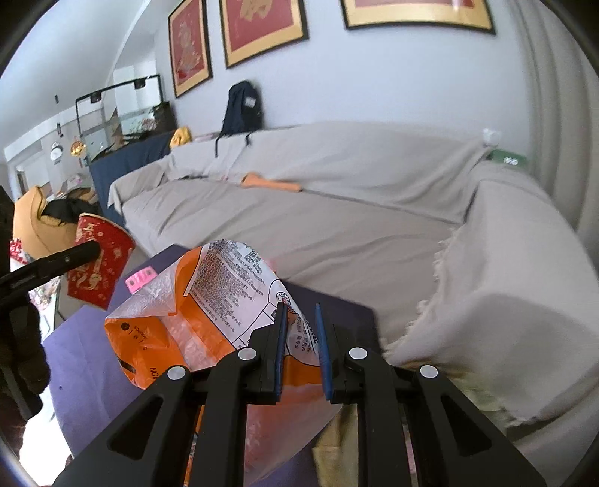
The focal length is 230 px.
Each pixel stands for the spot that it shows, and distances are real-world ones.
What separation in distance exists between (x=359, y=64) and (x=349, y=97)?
185 millimetres

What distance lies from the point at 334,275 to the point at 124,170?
2.143 metres

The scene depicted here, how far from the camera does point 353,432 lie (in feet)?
0.645

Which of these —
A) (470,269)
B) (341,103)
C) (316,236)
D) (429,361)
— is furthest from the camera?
(341,103)

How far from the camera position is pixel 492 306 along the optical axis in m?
0.177

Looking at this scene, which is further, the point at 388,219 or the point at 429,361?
the point at 388,219

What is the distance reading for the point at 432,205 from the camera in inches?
27.55

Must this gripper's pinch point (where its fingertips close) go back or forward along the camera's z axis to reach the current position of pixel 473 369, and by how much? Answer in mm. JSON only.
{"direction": "forward", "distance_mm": 84}

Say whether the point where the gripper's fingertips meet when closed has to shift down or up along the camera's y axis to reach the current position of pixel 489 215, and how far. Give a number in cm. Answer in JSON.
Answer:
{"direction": "up", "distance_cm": 9.8}

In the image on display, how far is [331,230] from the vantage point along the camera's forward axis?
2.160ft

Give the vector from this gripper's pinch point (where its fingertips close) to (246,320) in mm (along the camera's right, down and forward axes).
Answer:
(-32, 3, 0)

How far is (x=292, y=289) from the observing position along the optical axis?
1.416 ft

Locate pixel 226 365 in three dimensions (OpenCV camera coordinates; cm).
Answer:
(-2.5, 3.9, 7.1)

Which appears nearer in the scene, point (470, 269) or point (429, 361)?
point (429, 361)

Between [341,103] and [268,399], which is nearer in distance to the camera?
[268,399]

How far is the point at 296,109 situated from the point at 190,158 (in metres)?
0.951

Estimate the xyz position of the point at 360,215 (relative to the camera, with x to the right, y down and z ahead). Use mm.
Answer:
(194, -115, 721)

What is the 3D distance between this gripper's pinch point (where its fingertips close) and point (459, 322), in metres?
0.202

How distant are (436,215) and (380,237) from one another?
0.911ft

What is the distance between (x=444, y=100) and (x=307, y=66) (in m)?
0.712

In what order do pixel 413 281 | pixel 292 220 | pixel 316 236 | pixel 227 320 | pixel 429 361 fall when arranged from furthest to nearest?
pixel 292 220, pixel 316 236, pixel 413 281, pixel 429 361, pixel 227 320

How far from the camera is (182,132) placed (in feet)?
5.862

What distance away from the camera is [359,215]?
72.2 centimetres

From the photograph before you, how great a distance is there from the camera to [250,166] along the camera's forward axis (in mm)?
1201

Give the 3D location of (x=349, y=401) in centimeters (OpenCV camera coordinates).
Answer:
(1.7, 5.1, 6.5)

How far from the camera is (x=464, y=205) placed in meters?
0.600

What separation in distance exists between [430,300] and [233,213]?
72.5cm
